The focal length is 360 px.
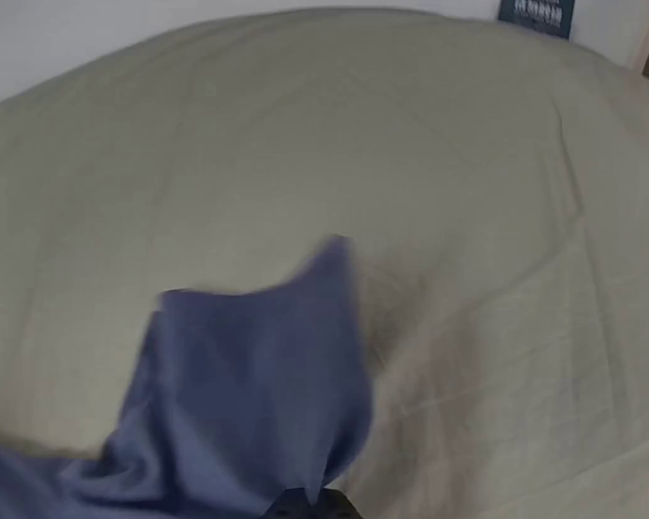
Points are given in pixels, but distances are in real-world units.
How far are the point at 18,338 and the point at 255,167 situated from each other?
226mm

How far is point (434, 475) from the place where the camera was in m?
0.144

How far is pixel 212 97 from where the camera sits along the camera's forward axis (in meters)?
0.360

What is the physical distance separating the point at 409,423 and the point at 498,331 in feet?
0.247

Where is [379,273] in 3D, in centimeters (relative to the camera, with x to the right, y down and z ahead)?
(3.2, 0.8, 21.2)

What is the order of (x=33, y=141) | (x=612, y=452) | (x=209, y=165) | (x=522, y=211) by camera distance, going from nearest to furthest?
1. (x=612, y=452)
2. (x=522, y=211)
3. (x=209, y=165)
4. (x=33, y=141)

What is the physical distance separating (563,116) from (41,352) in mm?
526

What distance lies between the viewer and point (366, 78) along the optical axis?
1.192ft

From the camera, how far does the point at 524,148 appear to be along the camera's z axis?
28.5 cm

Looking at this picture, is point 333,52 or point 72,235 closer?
point 72,235

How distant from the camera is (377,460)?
151mm

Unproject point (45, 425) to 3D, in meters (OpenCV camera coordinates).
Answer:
(-0.177, 0.094, 0.161)

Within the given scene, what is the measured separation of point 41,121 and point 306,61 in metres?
0.408

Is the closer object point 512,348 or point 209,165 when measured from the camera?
point 512,348

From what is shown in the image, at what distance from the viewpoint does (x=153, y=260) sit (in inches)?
8.98

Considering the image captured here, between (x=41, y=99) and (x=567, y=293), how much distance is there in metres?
0.821

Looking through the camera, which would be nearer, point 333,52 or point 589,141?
point 589,141

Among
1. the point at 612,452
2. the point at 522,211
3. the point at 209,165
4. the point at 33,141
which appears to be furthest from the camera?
the point at 33,141

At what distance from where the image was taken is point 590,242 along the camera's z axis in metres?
0.222

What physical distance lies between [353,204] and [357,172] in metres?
0.035

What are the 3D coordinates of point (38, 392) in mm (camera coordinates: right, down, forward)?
(-190, 77, 174)

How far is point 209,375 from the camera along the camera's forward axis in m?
0.152

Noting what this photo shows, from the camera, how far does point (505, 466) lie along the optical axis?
5.65 inches
